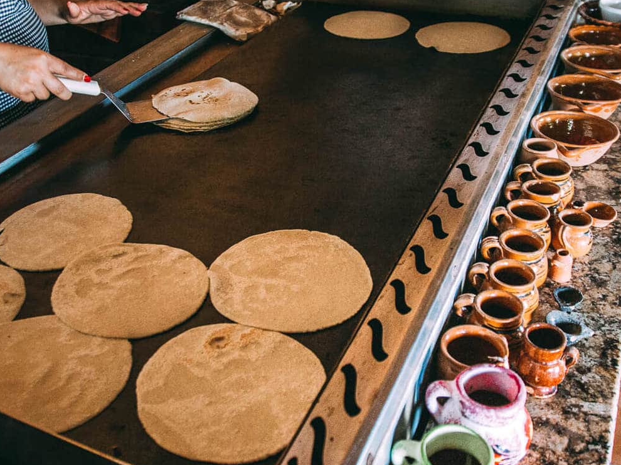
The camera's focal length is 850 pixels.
the clay mug at (485, 409) distance to camera: 724 millimeters
the puffed tortilla at (40, 371) distance to camera: 800 millimeters
point (74, 310) distance to camera: 863 millimeters
point (385, 221) distance to camera: 966 millimeters
